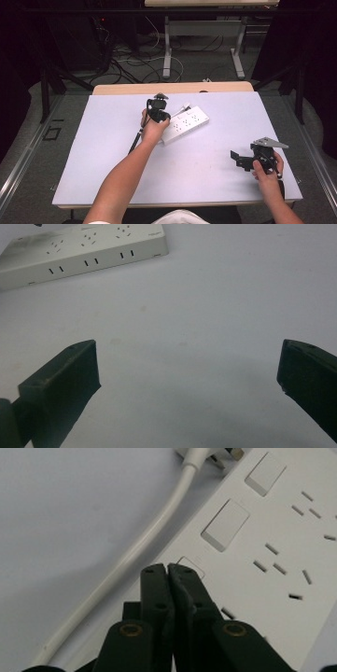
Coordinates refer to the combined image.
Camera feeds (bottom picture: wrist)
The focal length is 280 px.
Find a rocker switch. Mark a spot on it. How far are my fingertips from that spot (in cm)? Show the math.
Where the fingertips would meet: at (171, 590), depth ≈ 11.2 cm
Rocker switch: at (225, 525), depth ≈ 14.1 cm
Forward = object depth - fingertip depth = 14.1 - 11.2 = 2.9 cm
Right of the fingertips ≈ 3.0 cm
Down from the fingertips ≈ -3.2 cm
Distance = √(forward² + right² + down²) = √(2.9² + 3.0² + (-3.2)²) = 5.3 cm
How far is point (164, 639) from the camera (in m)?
0.08
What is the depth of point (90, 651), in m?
0.10
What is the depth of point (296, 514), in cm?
15.3
